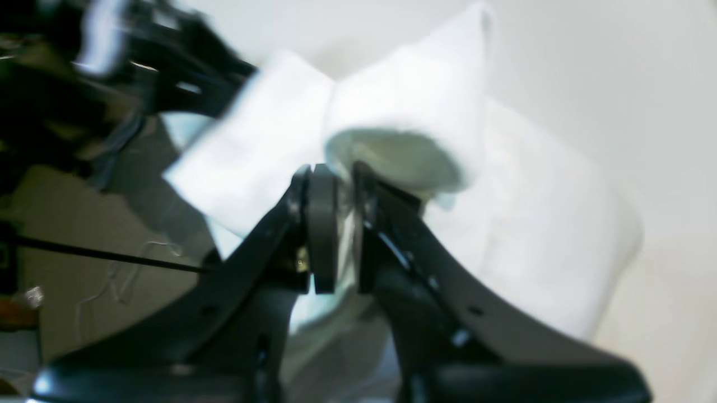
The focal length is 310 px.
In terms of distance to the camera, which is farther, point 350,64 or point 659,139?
point 350,64

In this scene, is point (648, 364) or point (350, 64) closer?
point (648, 364)

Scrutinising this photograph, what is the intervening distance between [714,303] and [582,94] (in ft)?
0.436

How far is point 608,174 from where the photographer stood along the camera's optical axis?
180 mm

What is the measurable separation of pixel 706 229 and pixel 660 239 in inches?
0.88

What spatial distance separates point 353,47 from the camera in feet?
0.829

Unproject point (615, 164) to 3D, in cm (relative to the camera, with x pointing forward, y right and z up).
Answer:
(18.0, 15.2, 2.2)

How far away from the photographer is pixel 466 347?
5.3 cm

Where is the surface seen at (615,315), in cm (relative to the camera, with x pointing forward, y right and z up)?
(16.1, 13.6, -6.1)

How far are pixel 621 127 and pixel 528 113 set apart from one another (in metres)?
0.052

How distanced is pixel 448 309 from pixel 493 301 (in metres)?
0.010

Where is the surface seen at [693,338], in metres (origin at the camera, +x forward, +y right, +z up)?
(0.150, 0.167, -0.069)

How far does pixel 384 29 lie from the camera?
24.8 centimetres

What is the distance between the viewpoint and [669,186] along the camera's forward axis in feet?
0.556

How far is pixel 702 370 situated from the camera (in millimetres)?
146

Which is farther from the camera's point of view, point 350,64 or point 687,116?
point 350,64

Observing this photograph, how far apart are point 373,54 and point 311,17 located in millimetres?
78

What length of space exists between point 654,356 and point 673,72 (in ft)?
0.547

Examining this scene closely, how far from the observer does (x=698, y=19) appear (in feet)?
0.617

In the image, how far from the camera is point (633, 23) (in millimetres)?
198

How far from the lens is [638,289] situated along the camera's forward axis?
0.529ft
